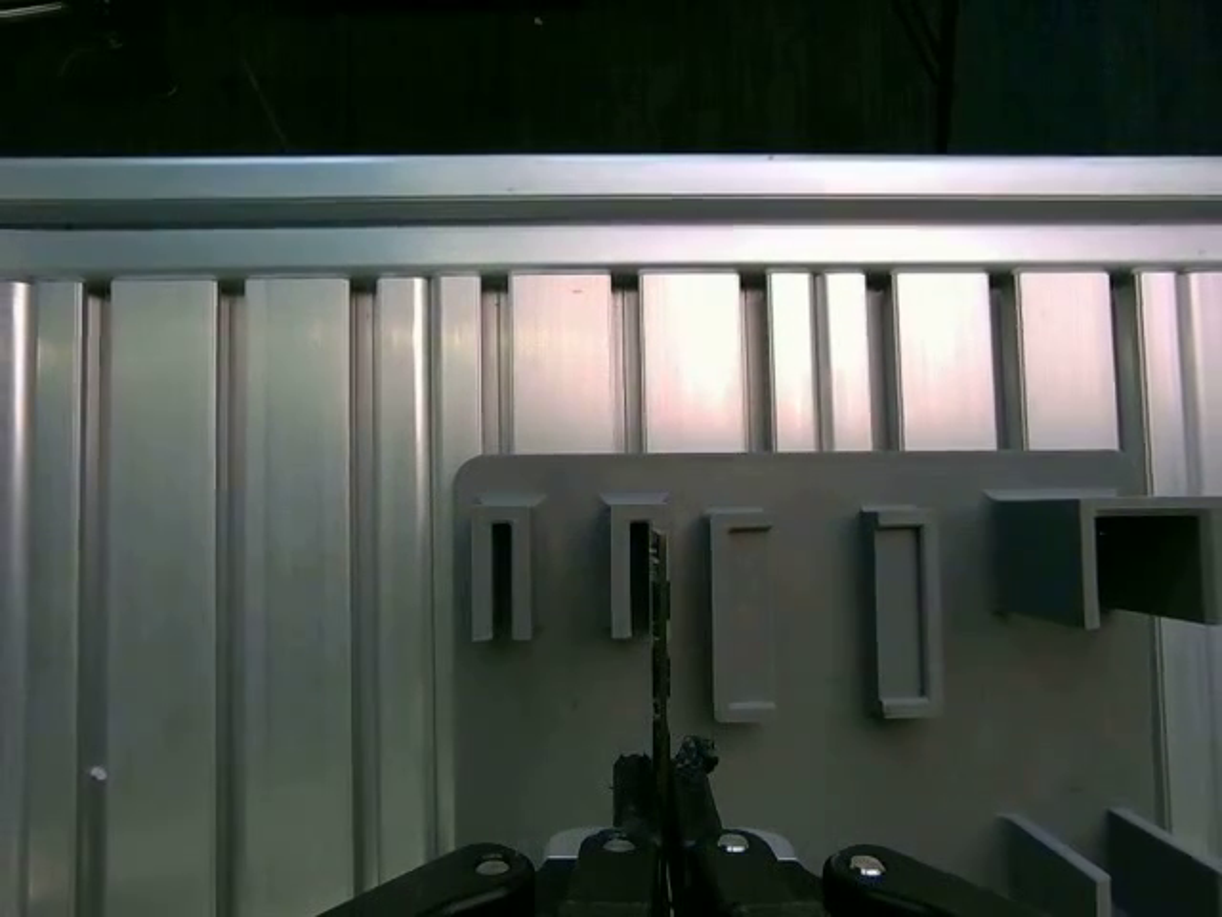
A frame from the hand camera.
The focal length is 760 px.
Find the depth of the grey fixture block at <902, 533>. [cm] 21.5 cm or so.
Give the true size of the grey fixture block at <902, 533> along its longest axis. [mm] About 58 mm.
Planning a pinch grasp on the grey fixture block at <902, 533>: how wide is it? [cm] 2.0 cm wide.
